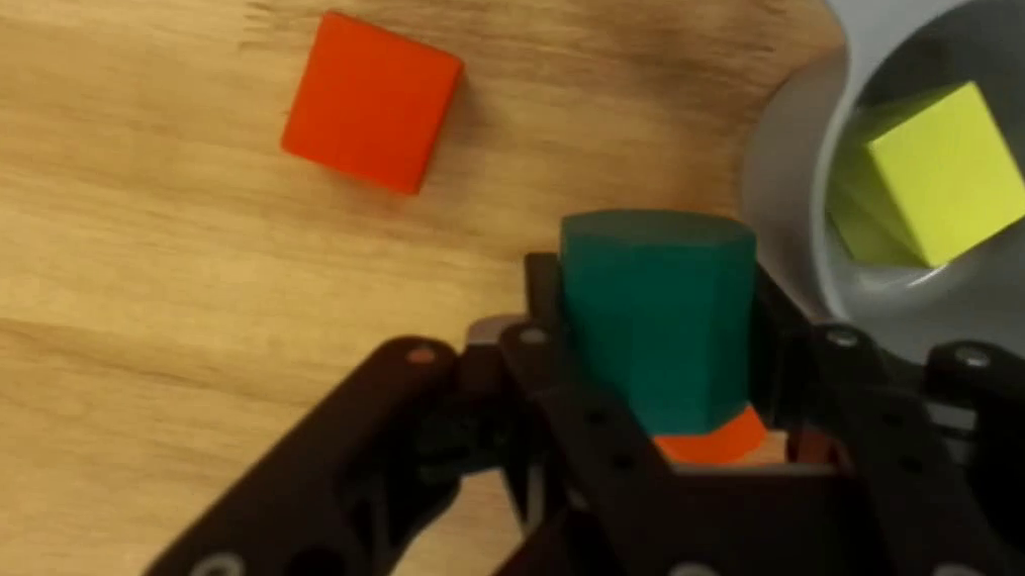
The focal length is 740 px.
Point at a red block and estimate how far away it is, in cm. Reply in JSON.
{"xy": [372, 104], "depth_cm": 16.3}
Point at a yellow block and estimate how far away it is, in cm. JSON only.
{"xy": [951, 172], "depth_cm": 16.7}
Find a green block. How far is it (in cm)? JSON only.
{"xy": [658, 338], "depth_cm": 13.5}
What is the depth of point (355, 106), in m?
0.163
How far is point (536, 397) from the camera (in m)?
0.101
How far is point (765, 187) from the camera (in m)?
0.169
